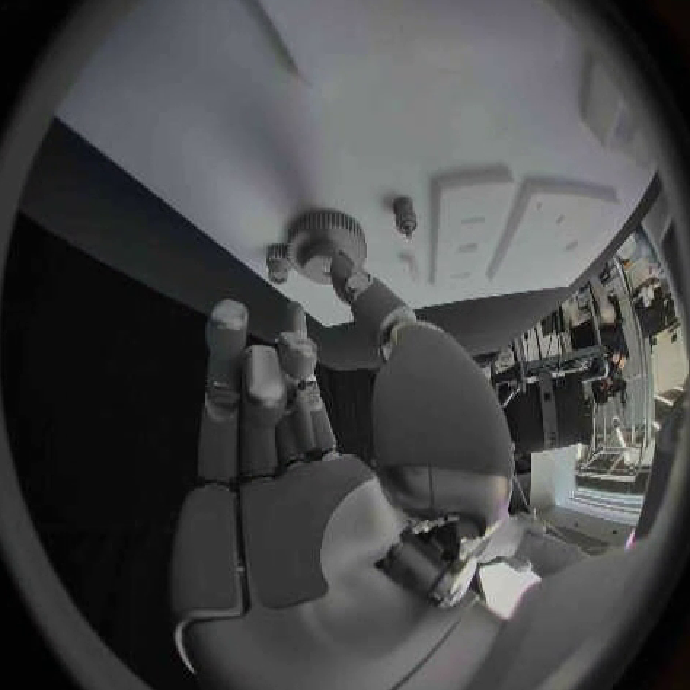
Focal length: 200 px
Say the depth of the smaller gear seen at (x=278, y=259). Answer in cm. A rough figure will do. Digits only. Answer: 14
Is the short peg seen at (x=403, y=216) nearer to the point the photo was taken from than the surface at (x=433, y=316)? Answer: yes
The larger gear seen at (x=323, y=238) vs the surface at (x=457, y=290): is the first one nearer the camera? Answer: yes
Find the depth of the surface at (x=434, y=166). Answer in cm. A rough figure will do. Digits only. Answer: 9
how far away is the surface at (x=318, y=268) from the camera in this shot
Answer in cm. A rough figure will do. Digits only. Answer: 14
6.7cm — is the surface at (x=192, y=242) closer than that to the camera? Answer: no
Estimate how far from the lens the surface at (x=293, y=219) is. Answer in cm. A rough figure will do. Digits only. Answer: 12
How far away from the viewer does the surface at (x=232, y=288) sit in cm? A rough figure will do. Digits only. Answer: 20
